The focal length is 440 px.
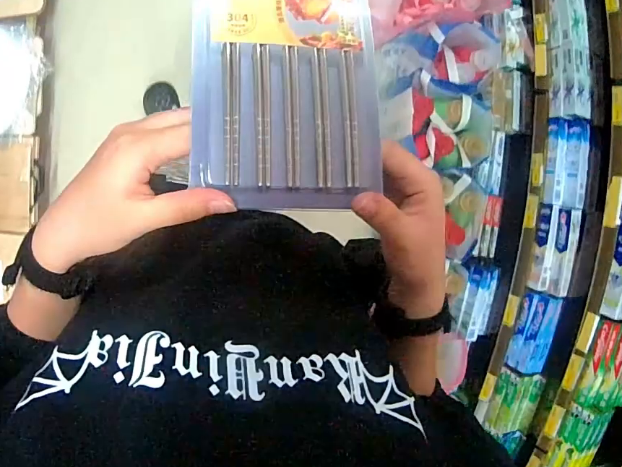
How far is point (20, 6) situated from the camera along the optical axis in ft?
3.106

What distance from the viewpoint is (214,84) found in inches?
9.49

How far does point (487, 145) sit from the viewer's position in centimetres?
126.1

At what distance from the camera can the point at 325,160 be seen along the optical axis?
0.259 m

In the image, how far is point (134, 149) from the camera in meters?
0.223

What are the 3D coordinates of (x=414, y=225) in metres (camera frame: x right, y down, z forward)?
(0.065, -0.004, 0.273)

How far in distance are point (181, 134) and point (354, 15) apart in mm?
137

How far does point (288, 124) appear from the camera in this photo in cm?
25.3

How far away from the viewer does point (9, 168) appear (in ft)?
3.282

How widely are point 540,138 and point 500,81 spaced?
25.9cm

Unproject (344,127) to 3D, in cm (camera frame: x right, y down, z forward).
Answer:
(2.1, -6.3, 26.3)

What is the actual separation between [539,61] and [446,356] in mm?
931

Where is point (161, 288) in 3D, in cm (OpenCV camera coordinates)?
(-9.9, 3.8, 28.5)

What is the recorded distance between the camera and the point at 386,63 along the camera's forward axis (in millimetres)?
1326

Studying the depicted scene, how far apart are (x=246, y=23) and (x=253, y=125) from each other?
0.209 feet

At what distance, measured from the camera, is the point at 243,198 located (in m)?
0.246
